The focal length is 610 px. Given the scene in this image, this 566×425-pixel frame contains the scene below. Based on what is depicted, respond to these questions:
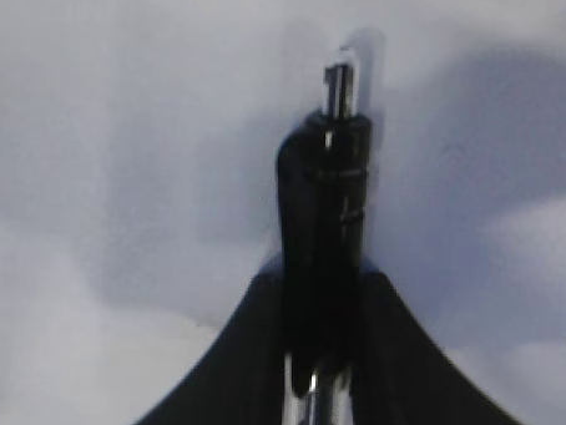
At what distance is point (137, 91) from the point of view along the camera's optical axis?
0.109 metres

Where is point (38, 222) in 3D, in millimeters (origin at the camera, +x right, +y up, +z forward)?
(-47, -2, 123)

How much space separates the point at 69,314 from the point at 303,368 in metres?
0.050

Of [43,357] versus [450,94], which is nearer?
[450,94]

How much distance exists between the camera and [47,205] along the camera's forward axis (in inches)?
4.75

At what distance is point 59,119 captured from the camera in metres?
0.113

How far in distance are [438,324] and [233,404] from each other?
5.8 centimetres

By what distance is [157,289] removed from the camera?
0.126 metres

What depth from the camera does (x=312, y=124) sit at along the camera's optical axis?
0.100 metres

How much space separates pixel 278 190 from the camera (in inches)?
4.22

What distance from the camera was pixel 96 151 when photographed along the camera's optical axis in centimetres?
11.5

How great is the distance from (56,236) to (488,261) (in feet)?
0.273

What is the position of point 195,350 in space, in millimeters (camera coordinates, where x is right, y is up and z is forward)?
(-18, -28, 131)

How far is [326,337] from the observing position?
112 mm

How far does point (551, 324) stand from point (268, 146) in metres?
0.065

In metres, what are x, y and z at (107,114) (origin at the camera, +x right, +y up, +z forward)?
(-0.031, 0.018, 0.112)

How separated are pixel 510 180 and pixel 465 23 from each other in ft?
0.097

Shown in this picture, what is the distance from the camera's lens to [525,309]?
11.8 cm

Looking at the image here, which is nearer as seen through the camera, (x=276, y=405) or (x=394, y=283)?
(x=276, y=405)

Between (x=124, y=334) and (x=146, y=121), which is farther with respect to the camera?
(x=124, y=334)

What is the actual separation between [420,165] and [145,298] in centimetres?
6.1
